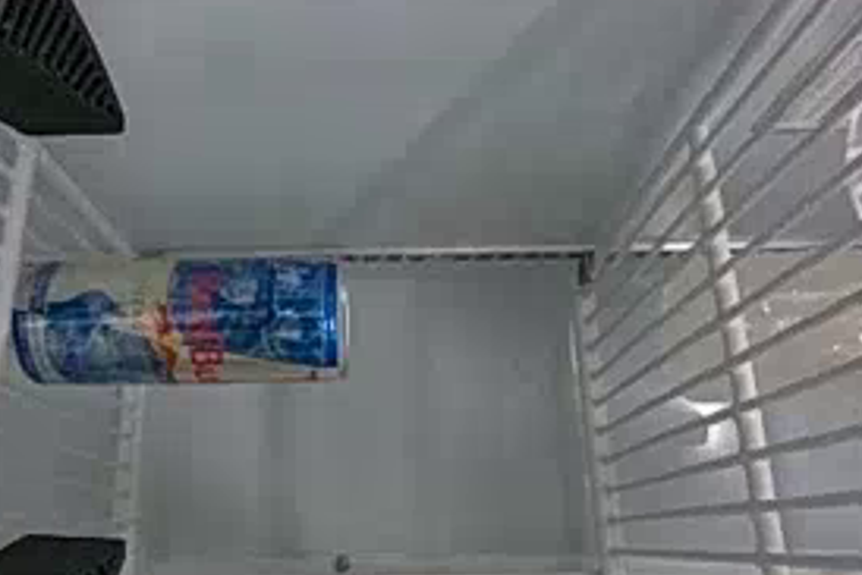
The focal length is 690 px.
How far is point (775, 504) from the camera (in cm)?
22.2
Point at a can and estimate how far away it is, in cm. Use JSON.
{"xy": [149, 322], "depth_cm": 26.7}
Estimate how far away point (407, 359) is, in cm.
44.1
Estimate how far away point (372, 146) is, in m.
0.31
